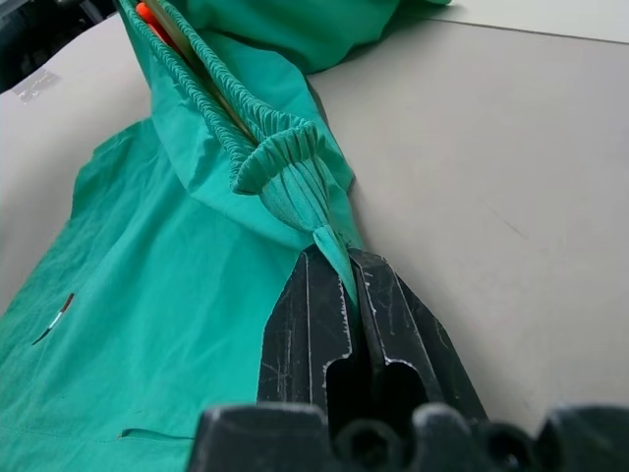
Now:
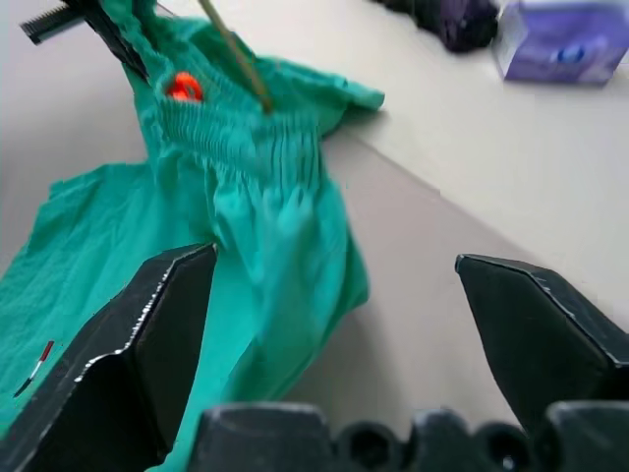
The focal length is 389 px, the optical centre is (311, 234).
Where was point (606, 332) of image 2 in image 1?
on the gripper
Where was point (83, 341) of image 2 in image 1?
on the gripper
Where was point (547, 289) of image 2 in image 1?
on the gripper
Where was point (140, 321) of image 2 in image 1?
on the gripper
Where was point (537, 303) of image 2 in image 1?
on the gripper
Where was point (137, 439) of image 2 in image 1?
on the gripper
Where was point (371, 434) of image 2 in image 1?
on the gripper
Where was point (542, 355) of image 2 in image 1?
on the gripper
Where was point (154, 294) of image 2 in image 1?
on the gripper
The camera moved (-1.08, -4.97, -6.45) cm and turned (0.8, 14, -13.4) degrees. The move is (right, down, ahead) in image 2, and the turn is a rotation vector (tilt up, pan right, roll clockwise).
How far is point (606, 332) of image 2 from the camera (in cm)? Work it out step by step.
Match in image 1: it moves with the camera, so can't triangulate
Depth by eye ~ 6.0 cm
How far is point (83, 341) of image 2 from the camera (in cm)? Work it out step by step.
Match in image 1: it moves with the camera, so can't triangulate
Depth by eye ~ 5.9 cm
